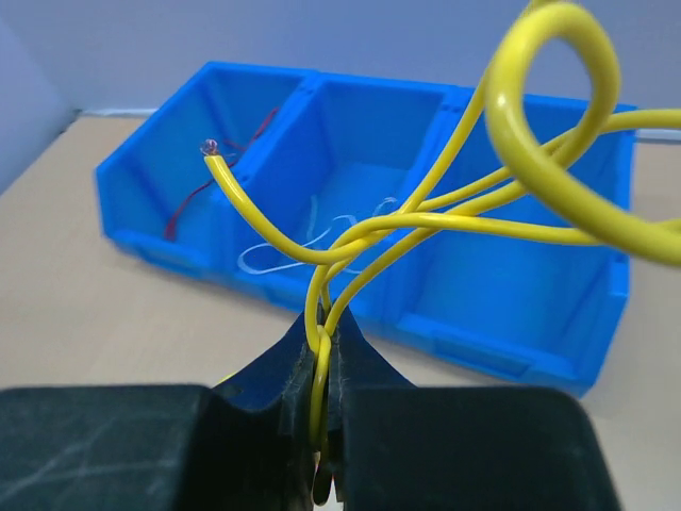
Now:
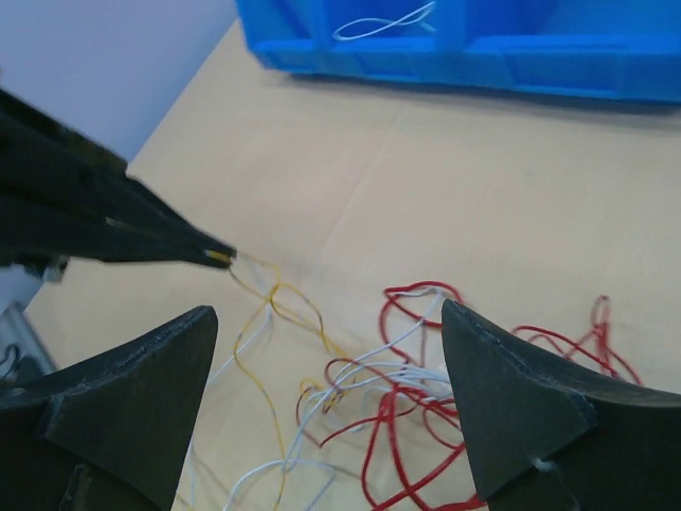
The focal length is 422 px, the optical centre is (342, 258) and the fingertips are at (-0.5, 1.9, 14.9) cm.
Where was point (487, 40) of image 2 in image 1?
[415, 319]
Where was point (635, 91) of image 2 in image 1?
[534, 382]
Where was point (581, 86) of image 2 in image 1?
[491, 369]
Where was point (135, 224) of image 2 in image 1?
out of view
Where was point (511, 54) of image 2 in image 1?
[439, 340]
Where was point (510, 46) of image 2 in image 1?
[436, 331]
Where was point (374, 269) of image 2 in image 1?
out of view
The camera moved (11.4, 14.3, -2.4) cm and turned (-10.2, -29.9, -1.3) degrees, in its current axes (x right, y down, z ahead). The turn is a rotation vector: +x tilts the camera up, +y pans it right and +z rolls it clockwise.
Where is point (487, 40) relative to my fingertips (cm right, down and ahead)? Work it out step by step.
Match in image 1: (415, 319)
Lens distortion: small
Corrected for the turn = (415, 319) rotated by (10.2, 29.9, 1.3) degrees = (689, 253)
Parallax in y = 253 - 40 = 213 px
Pixels from centre = 253 - 258 = -5 px
Depth = (focal length · move down - pixels from centre · move ahead) / parallax = (422 · 14.3 - (-5) · (-2.4)) / 213 = (6034.6 - 12) / 213 = 6022.6 / 213 = 28.3 cm
Right of the camera ≈ 9.9 cm
Down from the camera ≈ -14.8 cm
From the fingertips = (right, down, depth) - fingertips = (9.9, -14.8, 28.3) - (-0.5, 1.9, 14.9) = (10.4, -16.7, 13.4) cm
Between the fingers? no
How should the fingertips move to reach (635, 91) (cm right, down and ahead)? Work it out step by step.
Match in image 1: (534, 382)
Lens distortion: small
Corrected for the turn = (534, 382) rotated by (10.2, 29.9, 1.3) degrees = (901, 355)
Parallax in x = 901 - 635 = 266 px
Pixels from centre = 901 - 342 = 559 px
Depth = (focal length · move right - pixels from centre · move ahead) / parallax = (422 · 11.4 - 559 · (-2.4)) / 266 = (4810.8 - (-1341.6)) / 266 = 6152.4 / 266 = 23.1 cm
Right of the camera ≈ 16.3 cm
Down from the camera ≈ -9.3 cm
From the fingertips = (right, down, depth) - fingertips = (16.3, -9.3, 23.1) - (-0.5, 1.9, 14.9) = (16.8, -11.2, 8.2) cm
Between the fingers? no
